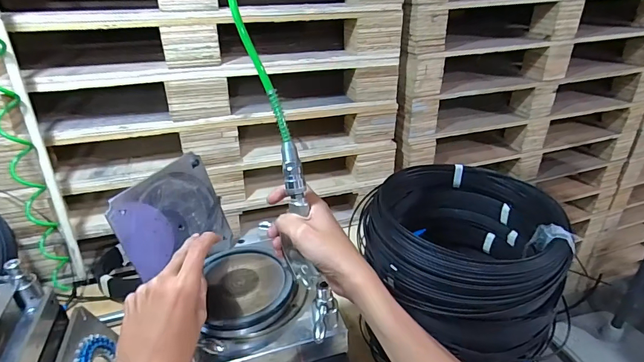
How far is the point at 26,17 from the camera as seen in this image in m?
0.747

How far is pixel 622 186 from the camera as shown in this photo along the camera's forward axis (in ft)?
5.043

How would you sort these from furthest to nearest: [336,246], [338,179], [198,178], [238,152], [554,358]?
[554,358], [338,179], [238,152], [198,178], [336,246]

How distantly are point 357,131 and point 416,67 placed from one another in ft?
0.753

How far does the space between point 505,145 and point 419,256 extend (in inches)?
36.70

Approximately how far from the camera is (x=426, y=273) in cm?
53.4

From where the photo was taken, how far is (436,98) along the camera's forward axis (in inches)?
42.47

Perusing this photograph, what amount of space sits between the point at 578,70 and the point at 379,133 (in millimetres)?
840

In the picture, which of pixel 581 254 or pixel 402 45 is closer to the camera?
pixel 402 45

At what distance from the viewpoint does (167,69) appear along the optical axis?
0.852 metres

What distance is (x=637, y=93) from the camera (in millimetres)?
1315

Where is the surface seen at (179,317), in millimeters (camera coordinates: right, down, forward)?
(-135, 129, 358)

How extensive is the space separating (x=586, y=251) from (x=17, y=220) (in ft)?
6.688

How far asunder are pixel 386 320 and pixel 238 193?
0.739 meters

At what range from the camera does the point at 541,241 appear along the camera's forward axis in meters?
0.569

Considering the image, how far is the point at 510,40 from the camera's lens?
1.194 metres

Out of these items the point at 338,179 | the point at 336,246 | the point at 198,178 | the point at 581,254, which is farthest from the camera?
the point at 581,254

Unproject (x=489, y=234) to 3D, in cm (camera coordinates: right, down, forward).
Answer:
(33.0, 10.6, 75.1)

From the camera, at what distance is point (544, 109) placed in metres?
1.212

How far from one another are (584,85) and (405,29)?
830 millimetres

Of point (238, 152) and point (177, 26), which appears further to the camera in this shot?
point (238, 152)

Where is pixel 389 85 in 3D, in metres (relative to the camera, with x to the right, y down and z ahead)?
(0.184, -0.258, 1.029)

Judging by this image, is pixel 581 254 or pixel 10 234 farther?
pixel 581 254
